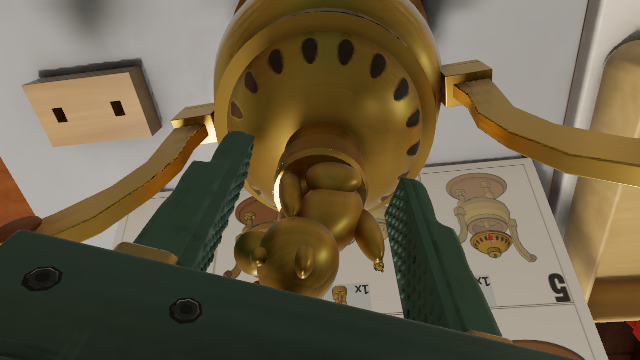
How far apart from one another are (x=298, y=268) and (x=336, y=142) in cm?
6.3

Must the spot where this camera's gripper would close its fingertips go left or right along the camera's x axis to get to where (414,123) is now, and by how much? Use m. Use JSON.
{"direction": "right", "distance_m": 0.042}

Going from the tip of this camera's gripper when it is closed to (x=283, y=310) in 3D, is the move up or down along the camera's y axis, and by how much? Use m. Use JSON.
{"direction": "down", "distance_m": 0.023}

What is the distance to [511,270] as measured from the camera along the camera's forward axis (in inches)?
12.54

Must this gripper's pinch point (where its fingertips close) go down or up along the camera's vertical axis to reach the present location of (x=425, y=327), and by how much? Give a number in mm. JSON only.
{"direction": "down", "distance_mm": 28}

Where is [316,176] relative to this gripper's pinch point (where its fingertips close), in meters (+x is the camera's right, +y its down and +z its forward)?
(-0.002, 0.000, -0.028)

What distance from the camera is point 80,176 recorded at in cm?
40.4

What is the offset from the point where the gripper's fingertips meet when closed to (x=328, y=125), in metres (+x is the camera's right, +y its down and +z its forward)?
(0.002, -0.021, 0.002)

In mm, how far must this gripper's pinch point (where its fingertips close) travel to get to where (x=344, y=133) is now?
20

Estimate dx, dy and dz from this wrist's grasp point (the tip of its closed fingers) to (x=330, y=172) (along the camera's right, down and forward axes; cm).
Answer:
(0.2, -0.1, -2.8)

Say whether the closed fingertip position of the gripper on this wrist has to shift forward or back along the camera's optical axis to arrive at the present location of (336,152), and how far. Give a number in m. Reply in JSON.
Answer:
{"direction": "back", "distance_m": 0.020}

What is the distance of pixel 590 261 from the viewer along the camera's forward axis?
1.215ft

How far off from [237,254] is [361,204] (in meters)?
0.045

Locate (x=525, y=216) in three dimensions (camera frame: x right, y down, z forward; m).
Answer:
(0.185, 0.033, 0.340)

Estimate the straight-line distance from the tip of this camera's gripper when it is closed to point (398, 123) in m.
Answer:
0.043

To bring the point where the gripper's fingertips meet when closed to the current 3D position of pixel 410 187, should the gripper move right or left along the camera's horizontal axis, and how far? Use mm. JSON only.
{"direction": "right", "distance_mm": 33}

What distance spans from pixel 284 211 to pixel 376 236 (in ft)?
0.095

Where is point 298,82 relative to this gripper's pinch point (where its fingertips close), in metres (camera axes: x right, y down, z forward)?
(-0.010, -0.039, 0.003)

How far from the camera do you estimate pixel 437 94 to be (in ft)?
0.696

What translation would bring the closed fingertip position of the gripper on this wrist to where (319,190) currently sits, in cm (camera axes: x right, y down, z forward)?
(-0.1, 0.5, -3.0)
